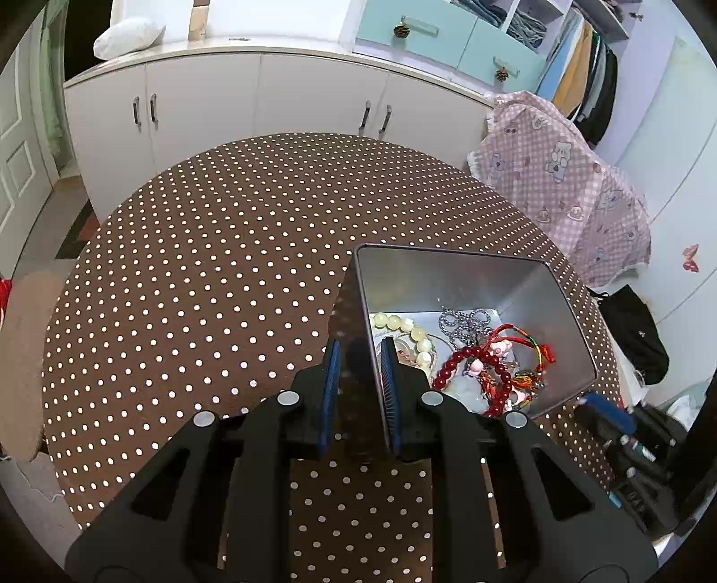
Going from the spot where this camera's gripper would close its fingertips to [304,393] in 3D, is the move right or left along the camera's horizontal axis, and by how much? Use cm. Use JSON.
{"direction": "left", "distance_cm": 1.7}

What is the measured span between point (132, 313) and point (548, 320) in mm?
276

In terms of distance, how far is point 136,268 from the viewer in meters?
0.150

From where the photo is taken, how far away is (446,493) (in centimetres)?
4.4

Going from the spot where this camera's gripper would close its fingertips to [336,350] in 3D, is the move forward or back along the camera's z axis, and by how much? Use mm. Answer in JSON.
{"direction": "back", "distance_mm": 25}

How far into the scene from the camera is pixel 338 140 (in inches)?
12.77

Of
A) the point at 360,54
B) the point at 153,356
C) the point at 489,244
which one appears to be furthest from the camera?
the point at 360,54

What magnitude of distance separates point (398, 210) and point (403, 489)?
23.1 centimetres

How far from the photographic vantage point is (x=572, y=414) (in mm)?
165

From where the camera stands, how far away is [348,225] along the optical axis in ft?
0.751

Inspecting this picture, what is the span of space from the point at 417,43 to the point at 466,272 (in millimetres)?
897

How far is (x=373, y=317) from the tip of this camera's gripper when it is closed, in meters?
0.043

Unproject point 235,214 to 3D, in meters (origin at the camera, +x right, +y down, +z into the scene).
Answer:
(-0.101, -0.051, 0.205)

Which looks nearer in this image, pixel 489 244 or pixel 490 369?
pixel 490 369

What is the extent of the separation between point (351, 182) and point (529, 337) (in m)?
0.216

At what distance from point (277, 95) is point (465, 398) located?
33.13 inches

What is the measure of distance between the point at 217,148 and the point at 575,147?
33.69 inches

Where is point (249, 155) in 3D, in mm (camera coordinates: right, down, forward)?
(-117, -130, 259)

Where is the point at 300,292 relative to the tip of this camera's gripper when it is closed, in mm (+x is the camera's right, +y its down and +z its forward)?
(-38, -25, 47)

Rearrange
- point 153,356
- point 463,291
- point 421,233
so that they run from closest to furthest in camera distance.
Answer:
point 153,356, point 463,291, point 421,233

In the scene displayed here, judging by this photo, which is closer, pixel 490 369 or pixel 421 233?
pixel 490 369

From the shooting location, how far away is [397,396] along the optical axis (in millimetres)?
81

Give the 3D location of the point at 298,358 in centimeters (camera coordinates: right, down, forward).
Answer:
(-3.5, 4.6, 15.1)

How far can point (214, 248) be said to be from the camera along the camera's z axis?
0.180 m

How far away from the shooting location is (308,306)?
0.173m

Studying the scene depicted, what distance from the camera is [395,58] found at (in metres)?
0.685

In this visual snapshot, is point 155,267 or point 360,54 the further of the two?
point 360,54
